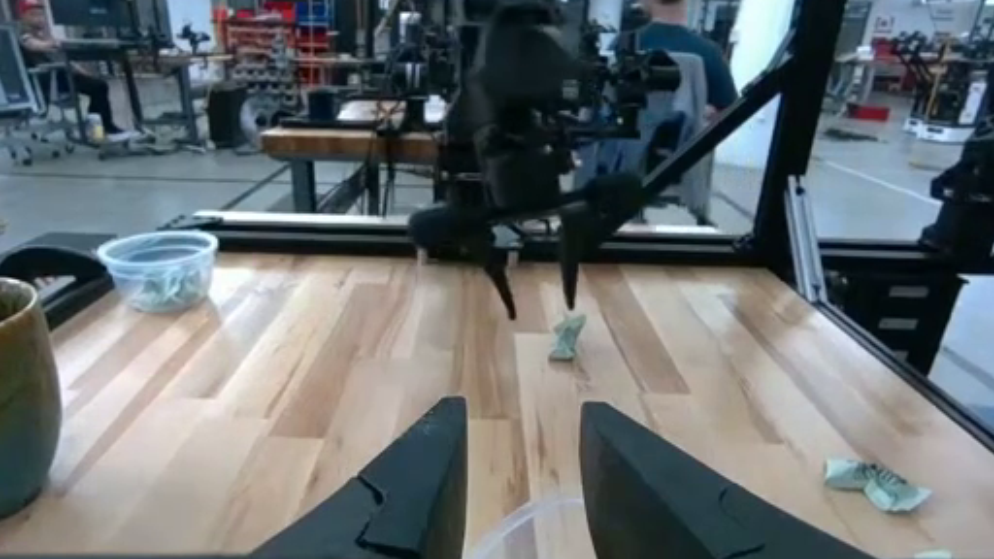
gripper advance to level with the wrapper seen at (571,336) (centimeters) = 42
side offset the wrapper seen at (571,336) (centimeters; count left as positive) = -7
